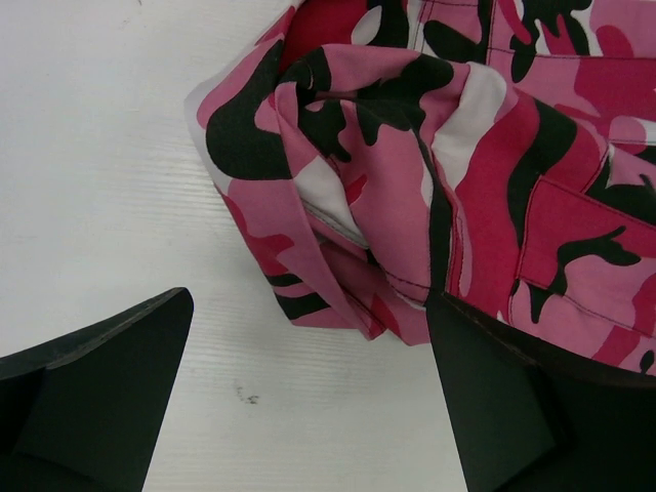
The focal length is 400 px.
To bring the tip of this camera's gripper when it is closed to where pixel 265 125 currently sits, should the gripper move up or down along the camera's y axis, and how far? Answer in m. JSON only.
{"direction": "up", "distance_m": 0.074}

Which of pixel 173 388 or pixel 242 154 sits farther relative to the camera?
pixel 173 388

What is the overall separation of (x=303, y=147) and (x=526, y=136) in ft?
0.444

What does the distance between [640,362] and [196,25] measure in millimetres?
369

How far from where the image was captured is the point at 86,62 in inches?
9.93

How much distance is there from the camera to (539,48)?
0.919 feet

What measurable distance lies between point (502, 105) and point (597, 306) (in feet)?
0.490

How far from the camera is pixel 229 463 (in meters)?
0.275

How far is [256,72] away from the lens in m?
0.184

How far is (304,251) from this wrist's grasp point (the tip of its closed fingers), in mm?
54

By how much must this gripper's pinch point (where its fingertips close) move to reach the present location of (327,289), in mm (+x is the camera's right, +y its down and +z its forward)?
(7, 3, 66)

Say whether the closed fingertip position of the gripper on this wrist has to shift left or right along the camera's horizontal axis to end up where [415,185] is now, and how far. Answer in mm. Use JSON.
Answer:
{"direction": "right", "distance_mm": 49}

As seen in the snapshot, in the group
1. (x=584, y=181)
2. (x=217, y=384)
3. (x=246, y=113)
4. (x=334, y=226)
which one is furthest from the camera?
(x=217, y=384)

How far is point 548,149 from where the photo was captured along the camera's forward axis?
0.762 ft

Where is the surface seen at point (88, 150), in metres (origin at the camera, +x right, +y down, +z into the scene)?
(-0.151, -0.066, 0.255)

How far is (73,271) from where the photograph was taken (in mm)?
257

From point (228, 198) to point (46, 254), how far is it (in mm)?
148

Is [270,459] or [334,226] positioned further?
[270,459]

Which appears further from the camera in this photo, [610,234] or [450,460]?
[450,460]

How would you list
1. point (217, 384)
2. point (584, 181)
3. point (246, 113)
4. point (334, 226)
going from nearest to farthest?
point (246, 113) → point (334, 226) → point (584, 181) → point (217, 384)

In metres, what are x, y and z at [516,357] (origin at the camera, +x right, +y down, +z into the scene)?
(0.041, 0.022, 0.085)

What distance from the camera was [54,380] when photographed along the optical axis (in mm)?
75

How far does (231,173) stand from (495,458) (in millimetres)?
152

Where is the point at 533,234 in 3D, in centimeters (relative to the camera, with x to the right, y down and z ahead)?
(13.0, -1.1, 24.7)

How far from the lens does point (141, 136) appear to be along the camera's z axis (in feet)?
0.845

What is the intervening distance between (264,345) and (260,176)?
13.3 centimetres

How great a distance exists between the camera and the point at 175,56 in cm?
25.7
